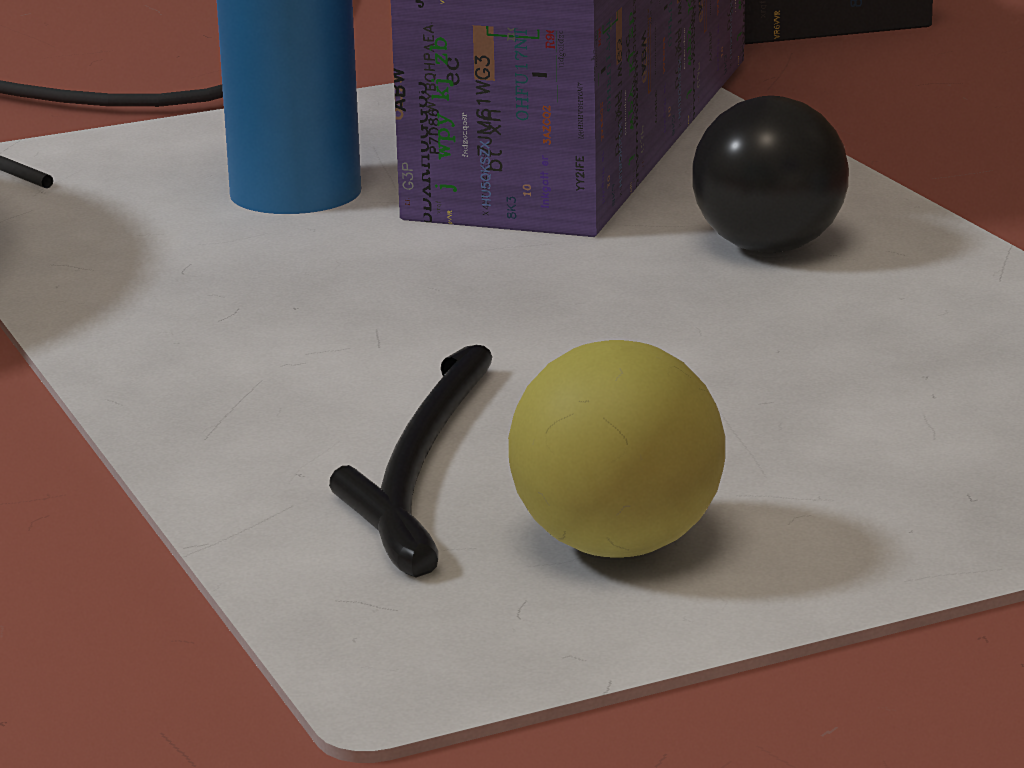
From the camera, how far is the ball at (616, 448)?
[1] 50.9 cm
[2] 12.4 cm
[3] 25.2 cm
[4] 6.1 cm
[1] 50.9 cm
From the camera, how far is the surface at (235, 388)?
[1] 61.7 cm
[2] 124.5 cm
[1] 61.7 cm
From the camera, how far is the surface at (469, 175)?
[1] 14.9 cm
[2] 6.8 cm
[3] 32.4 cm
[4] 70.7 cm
[4] 70.7 cm
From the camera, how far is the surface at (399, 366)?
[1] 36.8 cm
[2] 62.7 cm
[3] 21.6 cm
[2] 62.7 cm
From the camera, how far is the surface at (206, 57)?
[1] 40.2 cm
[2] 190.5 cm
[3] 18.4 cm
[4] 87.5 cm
[4] 87.5 cm
